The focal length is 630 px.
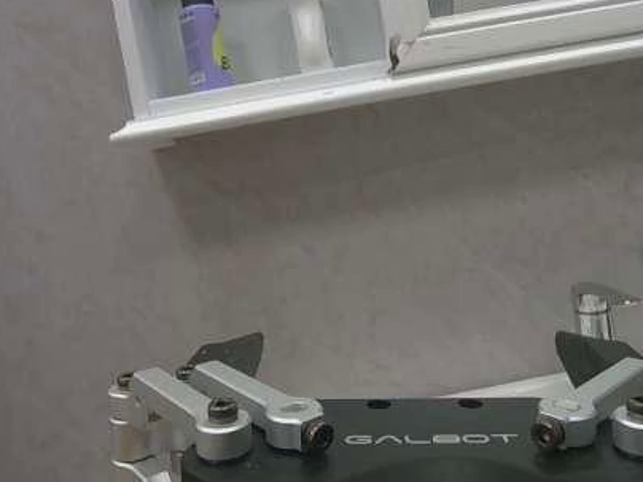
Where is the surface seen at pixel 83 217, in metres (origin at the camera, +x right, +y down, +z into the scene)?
(-0.286, -0.030, 0.786)

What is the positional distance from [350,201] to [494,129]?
0.195m

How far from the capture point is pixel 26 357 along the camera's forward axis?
2.661ft

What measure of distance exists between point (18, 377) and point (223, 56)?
18.65 inches

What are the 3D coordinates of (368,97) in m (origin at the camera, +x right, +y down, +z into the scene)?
(0.049, -0.147, 0.634)

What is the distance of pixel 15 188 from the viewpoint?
0.788 meters

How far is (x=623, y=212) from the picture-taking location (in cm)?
74.3

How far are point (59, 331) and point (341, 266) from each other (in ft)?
1.162

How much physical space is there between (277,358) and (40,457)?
0.320 meters

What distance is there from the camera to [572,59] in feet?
2.020

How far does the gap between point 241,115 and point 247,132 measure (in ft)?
0.395

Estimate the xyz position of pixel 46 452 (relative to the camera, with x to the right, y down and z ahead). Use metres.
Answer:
(-0.338, 0.261, 0.824)

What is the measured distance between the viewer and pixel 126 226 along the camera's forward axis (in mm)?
783

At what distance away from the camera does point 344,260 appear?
770 millimetres

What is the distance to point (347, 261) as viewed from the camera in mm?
770

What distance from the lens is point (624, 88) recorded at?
725 mm

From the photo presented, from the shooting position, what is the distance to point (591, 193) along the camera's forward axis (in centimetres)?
74.2

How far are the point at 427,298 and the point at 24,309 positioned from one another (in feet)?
1.617
